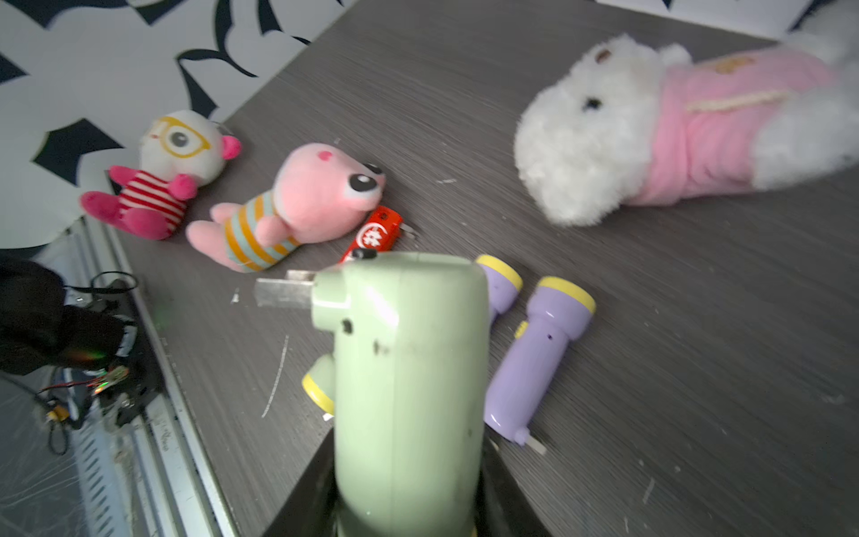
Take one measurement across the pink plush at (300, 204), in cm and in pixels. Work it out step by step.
Actual size ≈ 18.7 cm
Opposite edges: (218, 262), (360, 163)
Apparent size = sqrt((360 - 218)^2 + (262 - 163)^2) = 173 px
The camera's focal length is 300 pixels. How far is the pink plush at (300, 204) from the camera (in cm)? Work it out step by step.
Depth = focal length * actual size / apparent size = 300 * 18.7 / 173 = 32.4 cm
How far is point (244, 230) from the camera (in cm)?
32.3
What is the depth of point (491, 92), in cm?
39.7
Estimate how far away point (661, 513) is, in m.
0.20
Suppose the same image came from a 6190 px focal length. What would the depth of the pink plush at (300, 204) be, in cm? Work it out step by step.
Depth = focal length * actual size / apparent size = 6190 * 18.7 / 173 = 669.1 cm
